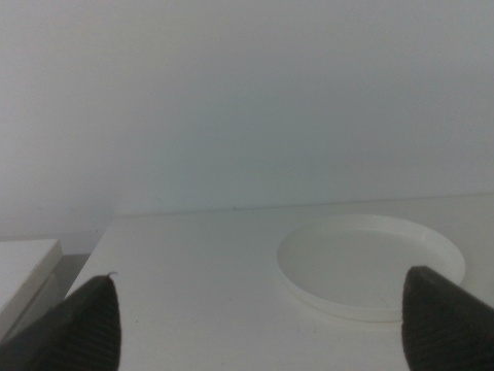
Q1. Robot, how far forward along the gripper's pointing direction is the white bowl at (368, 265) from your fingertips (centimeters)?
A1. about 31.9 cm

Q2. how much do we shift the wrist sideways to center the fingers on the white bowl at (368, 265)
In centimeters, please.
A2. 12.4 cm to the right

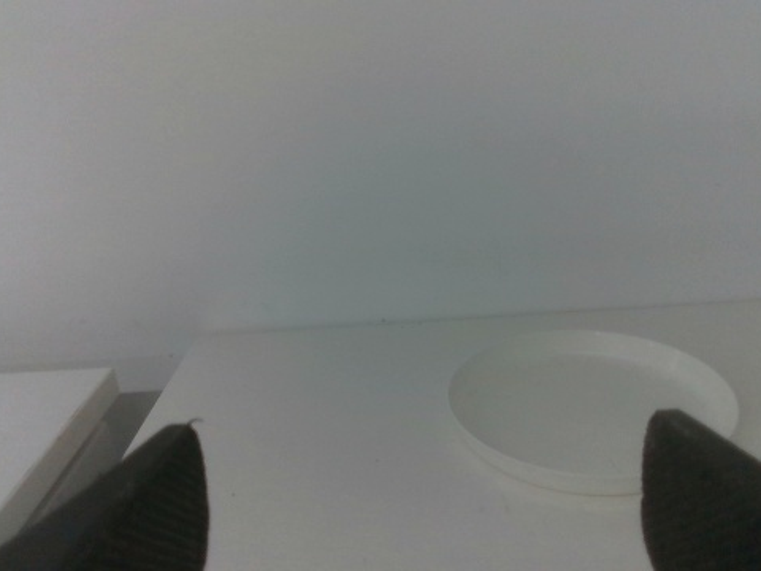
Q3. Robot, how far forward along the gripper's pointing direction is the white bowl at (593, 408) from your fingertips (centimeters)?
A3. about 32.0 cm

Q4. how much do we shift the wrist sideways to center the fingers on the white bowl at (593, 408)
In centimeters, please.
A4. 12.7 cm to the right

